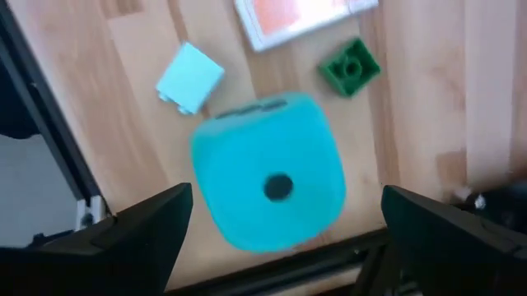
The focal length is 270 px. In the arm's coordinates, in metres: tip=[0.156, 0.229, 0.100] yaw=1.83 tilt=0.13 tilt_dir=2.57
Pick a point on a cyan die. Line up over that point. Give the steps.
Cyan die: pixel (268, 168)
Going straight down, the gripper lands at: (277, 167)
Error right in the picture ≈ -0.004 m
Error up in the picture ≈ -0.001 m
Picture right, in the arm's axes = (cos(yaw), sin(yaw)) = (cos(1.83), sin(1.83)) = (-0.256, 0.967)
Picture up, in the arm's axes = (-sin(yaw), cos(yaw)) = (-0.967, -0.256)
Move = error right × picture right + error up × picture up = -0.004 × (-0.256, 0.967) + (-0.001) × (-0.967, -0.256) = (0.002, -0.004) m
Target = tip + move = (0.156, 0.229) + (0.002, -0.004) = (0.158, 0.225) m
Length of the move = √(0.002² + (-0.004)²) = 0.004 m
Lined up already (within 0.02 m)? 0.004 < 0.02, so yes
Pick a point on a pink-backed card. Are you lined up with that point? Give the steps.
Pink-backed card: pixel (305, 16)
Going straight down, the gripper lands at: (277, 167)
Error right in the picture ≈ 0.027 m
Error up in the picture ≈ 0.085 m
Picture right, in the arm's axes = (cos(yaw), sin(yaw)) = (cos(1.83), sin(1.83)) = (-0.256, 0.967)
Picture up, in the arm's axes = (-sin(yaw), cos(yaw)) = (-0.967, -0.256)
Move = error right × picture right + error up × picture up = 0.027 × (-0.256, 0.967) + 0.085 × (-0.967, -0.256) = (-0.089, 0.004) m
Target = tip + move = (0.156, 0.229) + (-0.089, 0.004) = (0.067, 0.233) m
Length of the move = √((-0.089)² + 0.004²) = 0.089 m
Lined up (within 0.02 m)? 0.089 ≥ 0.02, so no
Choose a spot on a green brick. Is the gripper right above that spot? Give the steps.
Green brick: pixel (350, 67)
Going straight down, the gripper lands at: (277, 167)
Error right in the picture ≈ 0.064 m
Error up in the picture ≈ 0.052 m
Picture right, in the arm's axes = (cos(yaw), sin(yaw)) = (cos(1.83), sin(1.83)) = (-0.256, 0.967)
Picture up, in the arm's axes = (-sin(yaw), cos(yaw)) = (-0.967, -0.256)
Move = error right × picture right + error up × picture up = 0.064 × (-0.256, 0.967) + 0.052 × (-0.967, -0.256) = (-0.067, 0.049) m
Target = tip + move = (0.156, 0.229) + (-0.067, 0.049) = (0.089, 0.278) m
Length of the move = √((-0.067)² + 0.049²) = 0.083 m
Lined up (within 0.02 m)? 0.083 ≥ 0.02, so no
